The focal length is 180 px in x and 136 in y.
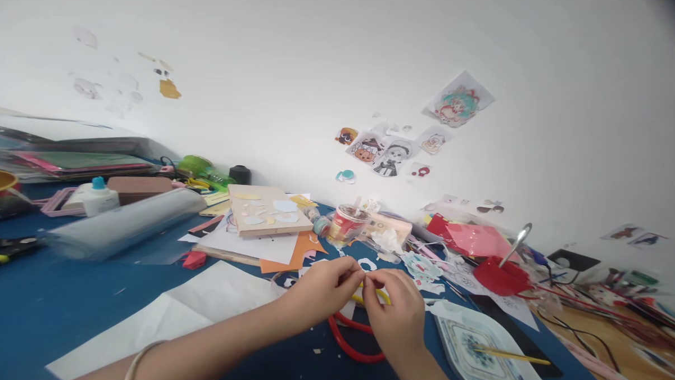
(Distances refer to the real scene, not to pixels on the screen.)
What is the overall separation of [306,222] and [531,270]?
613 mm

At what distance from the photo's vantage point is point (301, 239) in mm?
405

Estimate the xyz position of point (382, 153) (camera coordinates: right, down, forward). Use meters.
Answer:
(0.143, -0.152, 0.570)

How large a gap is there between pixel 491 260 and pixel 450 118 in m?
0.54

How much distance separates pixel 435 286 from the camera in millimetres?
374

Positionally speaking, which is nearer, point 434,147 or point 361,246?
point 361,246

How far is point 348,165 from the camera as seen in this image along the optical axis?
608 millimetres

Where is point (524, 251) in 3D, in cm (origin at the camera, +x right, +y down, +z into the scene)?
(67.0, 29.3, 61.6)

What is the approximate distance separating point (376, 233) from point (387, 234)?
0.03 m

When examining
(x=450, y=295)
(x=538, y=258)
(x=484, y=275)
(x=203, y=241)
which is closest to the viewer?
(x=203, y=241)

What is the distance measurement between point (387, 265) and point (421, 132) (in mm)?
499

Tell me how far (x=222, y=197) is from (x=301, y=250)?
0.34 meters

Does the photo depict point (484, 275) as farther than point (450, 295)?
Yes

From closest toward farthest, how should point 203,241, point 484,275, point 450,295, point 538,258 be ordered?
point 203,241, point 450,295, point 484,275, point 538,258

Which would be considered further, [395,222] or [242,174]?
[242,174]

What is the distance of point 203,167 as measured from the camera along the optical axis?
628mm

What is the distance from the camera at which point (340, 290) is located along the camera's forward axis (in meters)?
0.19

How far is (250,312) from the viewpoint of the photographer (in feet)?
0.59

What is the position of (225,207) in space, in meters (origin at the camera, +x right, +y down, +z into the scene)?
(-0.278, 0.059, 0.453)

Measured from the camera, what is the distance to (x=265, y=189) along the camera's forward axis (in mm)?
501

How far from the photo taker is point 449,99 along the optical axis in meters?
0.48

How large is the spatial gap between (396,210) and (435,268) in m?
0.27

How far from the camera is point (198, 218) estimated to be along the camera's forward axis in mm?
427
